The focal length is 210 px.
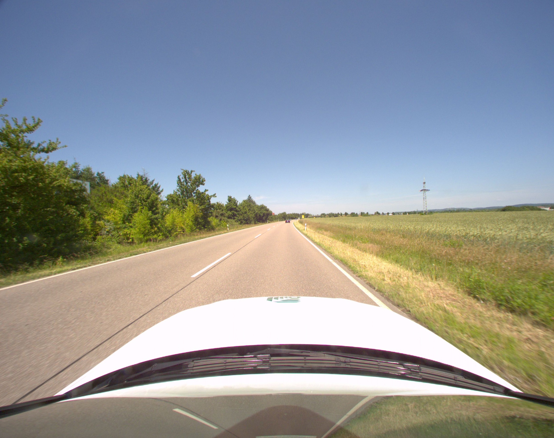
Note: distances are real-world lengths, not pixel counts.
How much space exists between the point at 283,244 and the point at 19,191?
1228 centimetres

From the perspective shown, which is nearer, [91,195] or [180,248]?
[180,248]

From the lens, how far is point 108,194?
62.4 feet

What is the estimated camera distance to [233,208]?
46833 mm

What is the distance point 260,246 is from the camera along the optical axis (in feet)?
38.2

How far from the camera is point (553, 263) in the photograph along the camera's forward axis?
14.8 ft

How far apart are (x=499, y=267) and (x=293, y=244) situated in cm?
864

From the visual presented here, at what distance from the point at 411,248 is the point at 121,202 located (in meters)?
19.6

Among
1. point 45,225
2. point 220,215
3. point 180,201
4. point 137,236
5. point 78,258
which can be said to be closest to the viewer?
point 45,225

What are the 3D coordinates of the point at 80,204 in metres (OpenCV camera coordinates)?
(-14.60, -0.92, 15.11)

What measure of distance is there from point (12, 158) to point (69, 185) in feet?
6.13

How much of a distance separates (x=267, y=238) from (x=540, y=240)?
529 inches

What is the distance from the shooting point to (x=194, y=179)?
27.1 meters

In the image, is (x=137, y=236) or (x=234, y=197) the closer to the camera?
(x=137, y=236)

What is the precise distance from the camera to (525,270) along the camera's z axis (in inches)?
195

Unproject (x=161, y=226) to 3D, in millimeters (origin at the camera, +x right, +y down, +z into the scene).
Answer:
(-10425, 734, 18172)

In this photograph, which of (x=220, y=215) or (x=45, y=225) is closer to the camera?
(x=45, y=225)

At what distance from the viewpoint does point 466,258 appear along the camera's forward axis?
562 centimetres

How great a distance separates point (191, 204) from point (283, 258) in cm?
2017

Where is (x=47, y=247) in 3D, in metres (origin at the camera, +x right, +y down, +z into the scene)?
(-10.00, 1.25, 8.90)

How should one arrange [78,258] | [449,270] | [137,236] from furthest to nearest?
[137,236] → [78,258] → [449,270]

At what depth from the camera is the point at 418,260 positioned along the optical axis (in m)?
6.66

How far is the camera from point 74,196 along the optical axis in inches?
566
